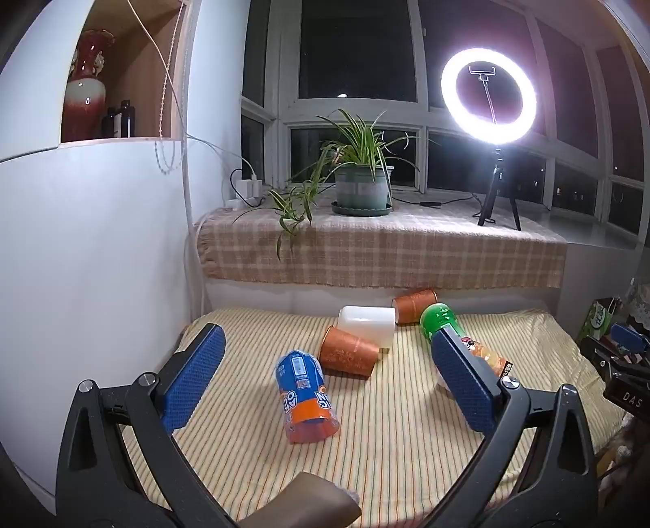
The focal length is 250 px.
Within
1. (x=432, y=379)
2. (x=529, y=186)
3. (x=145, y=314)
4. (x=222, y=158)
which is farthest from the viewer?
(x=529, y=186)

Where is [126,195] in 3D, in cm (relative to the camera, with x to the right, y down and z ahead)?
(-33.1, -10.3, 30.8)

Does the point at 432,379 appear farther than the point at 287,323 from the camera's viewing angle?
No

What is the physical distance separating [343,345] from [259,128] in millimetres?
1019

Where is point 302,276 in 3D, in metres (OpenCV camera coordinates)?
(-0.050, 0.039, 0.518)

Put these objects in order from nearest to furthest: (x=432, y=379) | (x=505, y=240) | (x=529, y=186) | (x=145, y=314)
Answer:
1. (x=432, y=379)
2. (x=145, y=314)
3. (x=505, y=240)
4. (x=529, y=186)

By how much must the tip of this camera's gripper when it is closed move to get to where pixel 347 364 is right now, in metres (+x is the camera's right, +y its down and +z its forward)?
(0.032, 0.121, 0.209)

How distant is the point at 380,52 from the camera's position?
907mm

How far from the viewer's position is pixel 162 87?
357mm

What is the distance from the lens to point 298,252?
499mm

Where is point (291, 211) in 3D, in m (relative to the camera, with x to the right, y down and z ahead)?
(-0.063, -0.085, 0.450)

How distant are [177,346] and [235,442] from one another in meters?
0.308

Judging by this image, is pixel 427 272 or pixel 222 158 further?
pixel 222 158

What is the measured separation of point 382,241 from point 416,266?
0.290 ft

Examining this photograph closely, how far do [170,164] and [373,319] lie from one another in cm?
49.0

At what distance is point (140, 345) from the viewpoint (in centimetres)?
34.2

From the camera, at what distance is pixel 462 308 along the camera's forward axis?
0.508 m

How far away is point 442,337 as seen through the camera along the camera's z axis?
0.292 feet

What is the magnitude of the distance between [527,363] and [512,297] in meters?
0.214

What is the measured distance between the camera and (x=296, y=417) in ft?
0.766

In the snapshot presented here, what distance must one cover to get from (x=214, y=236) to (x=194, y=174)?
15.8 centimetres

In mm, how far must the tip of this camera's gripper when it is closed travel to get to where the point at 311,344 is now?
327

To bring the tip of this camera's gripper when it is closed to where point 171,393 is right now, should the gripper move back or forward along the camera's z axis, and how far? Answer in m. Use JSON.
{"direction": "back", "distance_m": 0.071}

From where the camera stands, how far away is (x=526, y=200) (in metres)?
1.102

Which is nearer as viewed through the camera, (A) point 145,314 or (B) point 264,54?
(A) point 145,314

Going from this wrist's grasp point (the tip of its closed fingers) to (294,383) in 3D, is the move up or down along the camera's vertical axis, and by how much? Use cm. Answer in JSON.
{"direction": "down", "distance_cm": 12.0}

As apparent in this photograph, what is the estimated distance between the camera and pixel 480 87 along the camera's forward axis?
42.0 cm
